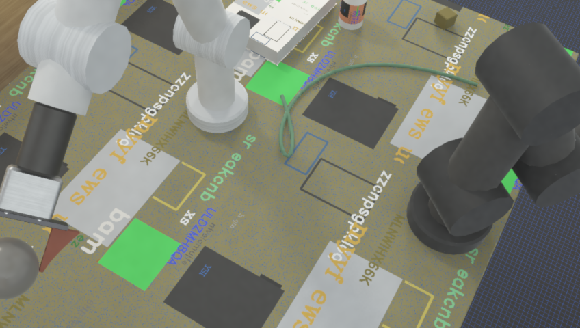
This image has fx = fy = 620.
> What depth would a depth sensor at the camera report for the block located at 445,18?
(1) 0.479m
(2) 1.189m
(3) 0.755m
(2) 1.189m
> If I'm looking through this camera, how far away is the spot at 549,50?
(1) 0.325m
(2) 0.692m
(2) 0.692m
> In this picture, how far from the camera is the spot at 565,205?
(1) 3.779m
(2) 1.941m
(2) 1.941m
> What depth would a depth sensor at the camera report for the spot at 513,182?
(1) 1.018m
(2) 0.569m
(1) 1.018m
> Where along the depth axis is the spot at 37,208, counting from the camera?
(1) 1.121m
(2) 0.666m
(2) 0.666m
